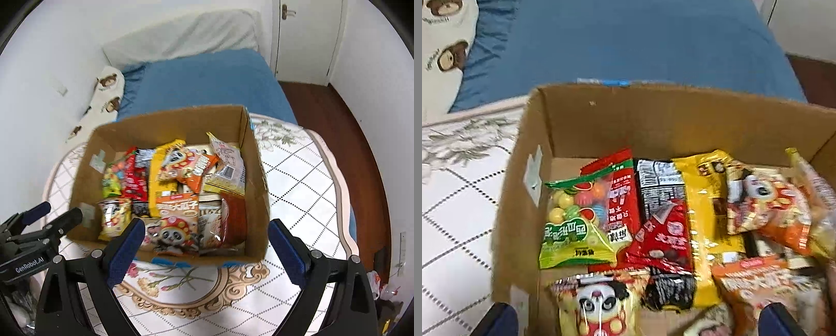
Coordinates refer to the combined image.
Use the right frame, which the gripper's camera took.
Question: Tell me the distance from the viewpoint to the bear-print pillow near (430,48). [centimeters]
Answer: 90.4 centimeters

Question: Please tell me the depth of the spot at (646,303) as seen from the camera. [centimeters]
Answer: 25.7 centimeters

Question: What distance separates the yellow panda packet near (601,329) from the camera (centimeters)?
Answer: 21.6 centimeters

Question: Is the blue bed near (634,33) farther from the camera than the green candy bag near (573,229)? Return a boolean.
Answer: true

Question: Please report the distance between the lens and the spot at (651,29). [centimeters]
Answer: 106.2 centimeters

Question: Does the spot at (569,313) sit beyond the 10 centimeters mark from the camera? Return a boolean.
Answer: true

